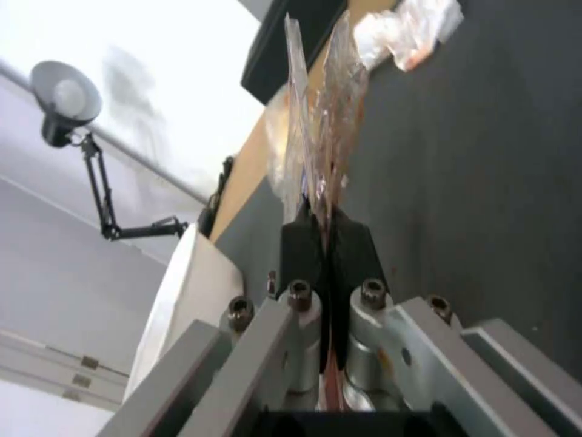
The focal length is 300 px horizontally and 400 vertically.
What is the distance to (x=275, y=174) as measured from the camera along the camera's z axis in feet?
1.167

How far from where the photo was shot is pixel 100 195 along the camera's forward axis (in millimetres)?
850

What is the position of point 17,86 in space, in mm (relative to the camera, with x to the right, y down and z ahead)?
(-755, -275, 809)

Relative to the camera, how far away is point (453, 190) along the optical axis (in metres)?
0.191

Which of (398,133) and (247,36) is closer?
(398,133)

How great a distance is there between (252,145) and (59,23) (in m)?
0.514

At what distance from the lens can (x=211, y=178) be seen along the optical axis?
0.978m

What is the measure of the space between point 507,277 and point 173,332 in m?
0.315

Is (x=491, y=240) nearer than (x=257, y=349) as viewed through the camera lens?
No

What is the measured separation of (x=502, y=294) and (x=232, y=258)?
45.6 centimetres

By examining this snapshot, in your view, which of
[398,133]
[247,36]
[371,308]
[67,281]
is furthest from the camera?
[67,281]

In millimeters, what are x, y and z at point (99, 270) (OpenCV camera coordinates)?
(-709, 140, 1081)

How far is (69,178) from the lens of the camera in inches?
39.12

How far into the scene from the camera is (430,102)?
0.236 m

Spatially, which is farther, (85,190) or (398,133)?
(85,190)

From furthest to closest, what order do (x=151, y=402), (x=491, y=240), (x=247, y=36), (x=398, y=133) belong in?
(x=247, y=36) → (x=398, y=133) → (x=491, y=240) → (x=151, y=402)

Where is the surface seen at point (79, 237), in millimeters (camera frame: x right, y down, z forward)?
(-783, 48, 1080)

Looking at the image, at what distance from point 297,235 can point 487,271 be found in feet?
0.361

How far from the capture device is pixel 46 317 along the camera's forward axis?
36.42 inches

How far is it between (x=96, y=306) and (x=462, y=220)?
118.0cm

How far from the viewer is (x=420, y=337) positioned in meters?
0.071

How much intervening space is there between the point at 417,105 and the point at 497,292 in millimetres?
140

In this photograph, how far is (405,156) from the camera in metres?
0.239
